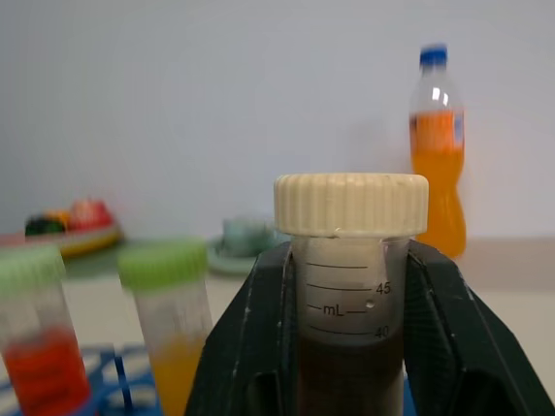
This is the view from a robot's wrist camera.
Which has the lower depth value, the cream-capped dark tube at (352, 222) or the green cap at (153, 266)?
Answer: the cream-capped dark tube
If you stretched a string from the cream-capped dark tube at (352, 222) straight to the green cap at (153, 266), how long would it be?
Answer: 9.3 centimeters
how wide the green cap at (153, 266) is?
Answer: 3.2 centimeters
